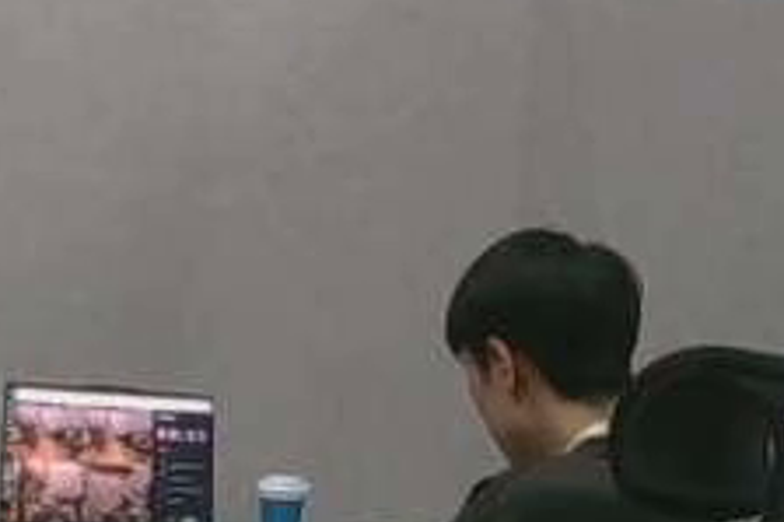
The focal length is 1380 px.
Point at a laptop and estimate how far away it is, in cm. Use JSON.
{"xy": [113, 464], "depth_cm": 222.6}
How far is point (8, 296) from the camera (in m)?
2.391
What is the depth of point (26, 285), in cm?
240.0
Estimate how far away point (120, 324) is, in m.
2.445
